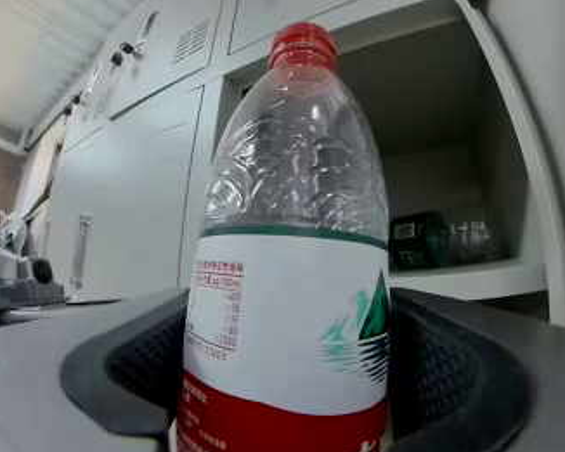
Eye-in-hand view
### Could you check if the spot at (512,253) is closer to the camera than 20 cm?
No

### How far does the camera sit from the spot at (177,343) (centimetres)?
Its depth is about 9.1 cm.

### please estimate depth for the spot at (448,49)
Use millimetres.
Looks like 213 mm.

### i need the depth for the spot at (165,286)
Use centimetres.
Roughly 24.0 cm from the viewpoint.

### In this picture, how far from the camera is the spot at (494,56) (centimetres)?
I'd say 11.7 cm.

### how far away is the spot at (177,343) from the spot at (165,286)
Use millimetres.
166 mm or so.

